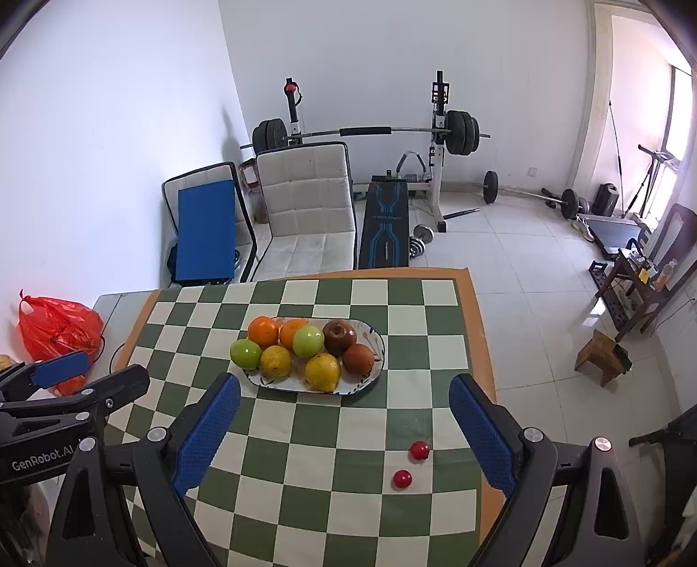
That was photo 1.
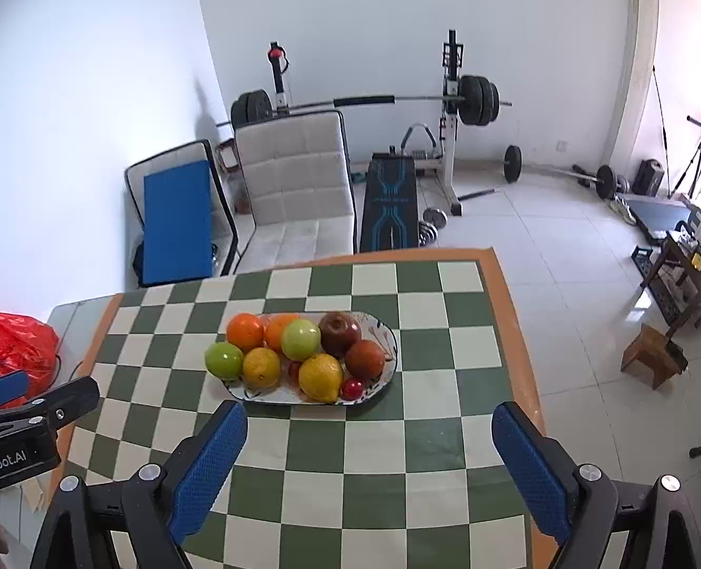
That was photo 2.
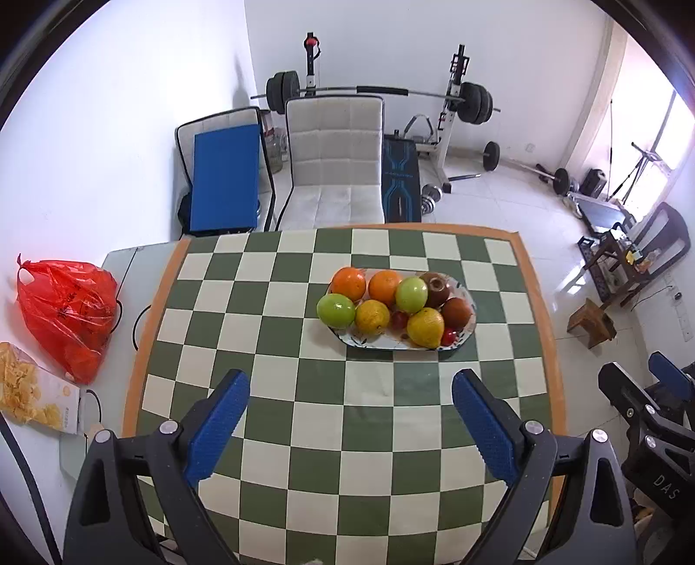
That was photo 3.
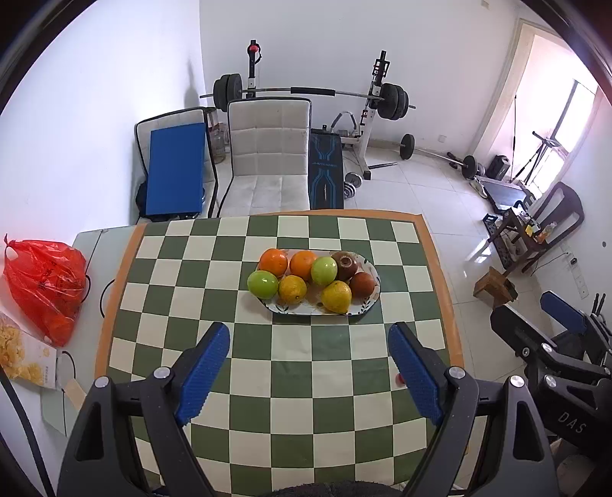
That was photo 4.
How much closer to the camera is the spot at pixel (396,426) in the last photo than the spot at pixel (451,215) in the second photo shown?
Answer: 1572 mm.
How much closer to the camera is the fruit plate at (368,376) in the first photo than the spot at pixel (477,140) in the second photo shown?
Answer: 1691 mm.
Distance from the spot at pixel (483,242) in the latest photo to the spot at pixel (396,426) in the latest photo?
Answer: About 2019 mm.
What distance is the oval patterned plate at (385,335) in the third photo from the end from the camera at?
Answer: About 488 mm.
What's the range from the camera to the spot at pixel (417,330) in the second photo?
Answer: About 516 mm.
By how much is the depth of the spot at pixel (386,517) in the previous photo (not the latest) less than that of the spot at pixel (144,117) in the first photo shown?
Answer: 577 mm.
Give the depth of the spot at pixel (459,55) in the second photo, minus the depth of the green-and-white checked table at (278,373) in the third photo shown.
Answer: 1022 mm.
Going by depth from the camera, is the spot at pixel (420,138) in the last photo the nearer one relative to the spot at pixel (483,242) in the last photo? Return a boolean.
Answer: False
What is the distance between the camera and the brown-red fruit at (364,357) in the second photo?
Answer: About 428 mm.
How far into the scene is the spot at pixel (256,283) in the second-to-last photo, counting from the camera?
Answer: About 528 mm.
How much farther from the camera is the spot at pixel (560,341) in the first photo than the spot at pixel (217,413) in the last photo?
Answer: 884 mm.
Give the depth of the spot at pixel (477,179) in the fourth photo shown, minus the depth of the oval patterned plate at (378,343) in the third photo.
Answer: 1693 mm.
